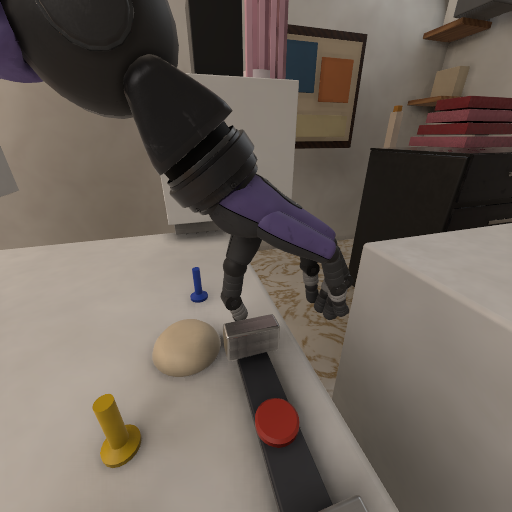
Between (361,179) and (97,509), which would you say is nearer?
(97,509)

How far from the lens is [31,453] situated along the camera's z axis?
17.4 cm

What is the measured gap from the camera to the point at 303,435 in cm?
18.4

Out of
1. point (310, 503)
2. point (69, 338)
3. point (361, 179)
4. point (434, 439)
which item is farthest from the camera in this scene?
point (361, 179)

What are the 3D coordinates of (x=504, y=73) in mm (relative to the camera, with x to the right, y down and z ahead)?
(1926, -1415, 1895)

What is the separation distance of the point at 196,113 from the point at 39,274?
0.437 meters

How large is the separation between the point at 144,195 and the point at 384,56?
238.7 cm

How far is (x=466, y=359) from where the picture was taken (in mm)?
447

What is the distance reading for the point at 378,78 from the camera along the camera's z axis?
86.10 inches

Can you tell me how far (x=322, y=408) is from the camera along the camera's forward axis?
20.2cm

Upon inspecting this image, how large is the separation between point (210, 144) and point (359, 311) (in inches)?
27.98

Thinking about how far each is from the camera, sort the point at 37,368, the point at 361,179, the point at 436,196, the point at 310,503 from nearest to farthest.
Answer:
1. the point at 310,503
2. the point at 37,368
3. the point at 436,196
4. the point at 361,179

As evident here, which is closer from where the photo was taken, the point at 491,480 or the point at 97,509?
the point at 97,509

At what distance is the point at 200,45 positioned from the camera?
0.468 meters

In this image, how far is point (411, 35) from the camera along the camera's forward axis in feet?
6.938

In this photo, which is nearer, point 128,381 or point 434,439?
point 128,381

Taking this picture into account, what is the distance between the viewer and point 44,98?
5.308 feet

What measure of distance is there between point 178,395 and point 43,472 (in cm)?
9.3

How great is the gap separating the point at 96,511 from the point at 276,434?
0.381ft

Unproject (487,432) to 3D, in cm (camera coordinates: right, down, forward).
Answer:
(40.6, 31.0, 42.9)

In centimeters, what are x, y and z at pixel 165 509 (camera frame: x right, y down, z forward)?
(-5.5, 15.3, 14.8)

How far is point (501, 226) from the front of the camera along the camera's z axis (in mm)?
788

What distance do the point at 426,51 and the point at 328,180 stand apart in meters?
1.378
